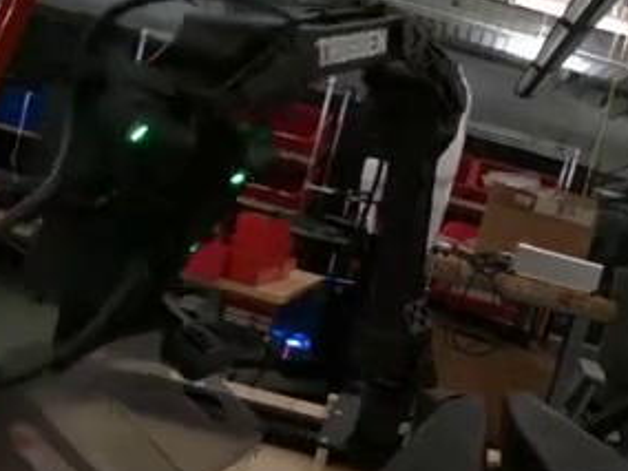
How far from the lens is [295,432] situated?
774mm

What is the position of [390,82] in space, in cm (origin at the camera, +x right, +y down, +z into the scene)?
(7.1, -13.6, 65.5)

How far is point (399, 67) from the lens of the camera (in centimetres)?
63.6

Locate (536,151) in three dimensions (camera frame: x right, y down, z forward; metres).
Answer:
(1.527, -0.580, 4.807)

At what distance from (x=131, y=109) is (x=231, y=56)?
0.253ft

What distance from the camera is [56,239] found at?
449 mm

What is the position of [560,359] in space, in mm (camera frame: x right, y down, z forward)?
(839, 419, 2320)

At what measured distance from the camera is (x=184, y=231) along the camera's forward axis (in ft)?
1.523

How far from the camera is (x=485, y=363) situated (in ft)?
7.444

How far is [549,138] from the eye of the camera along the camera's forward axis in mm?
4791

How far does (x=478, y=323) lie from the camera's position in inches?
97.28

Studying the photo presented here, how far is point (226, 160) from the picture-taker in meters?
0.455

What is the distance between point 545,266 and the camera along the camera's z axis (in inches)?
90.76

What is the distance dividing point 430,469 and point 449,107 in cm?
61.6

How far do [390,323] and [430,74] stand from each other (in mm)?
236
